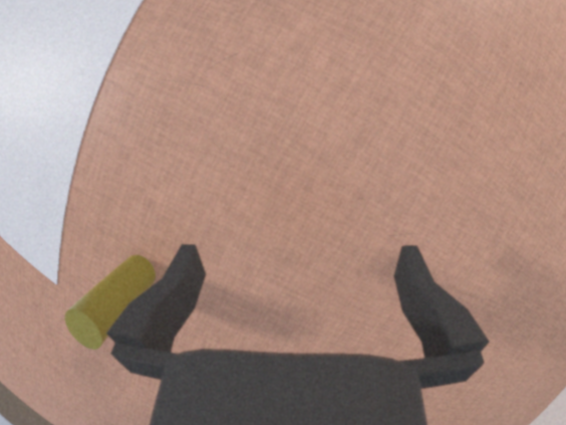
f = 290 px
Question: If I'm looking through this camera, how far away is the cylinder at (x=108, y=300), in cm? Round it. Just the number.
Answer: 15

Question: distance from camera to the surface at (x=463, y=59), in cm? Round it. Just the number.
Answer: 16

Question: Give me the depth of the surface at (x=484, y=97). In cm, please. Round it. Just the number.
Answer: 16

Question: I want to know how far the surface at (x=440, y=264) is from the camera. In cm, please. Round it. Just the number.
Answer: 20

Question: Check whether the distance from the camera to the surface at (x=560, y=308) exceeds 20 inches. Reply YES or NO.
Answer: NO

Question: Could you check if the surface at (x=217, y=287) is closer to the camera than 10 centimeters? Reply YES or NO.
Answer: NO

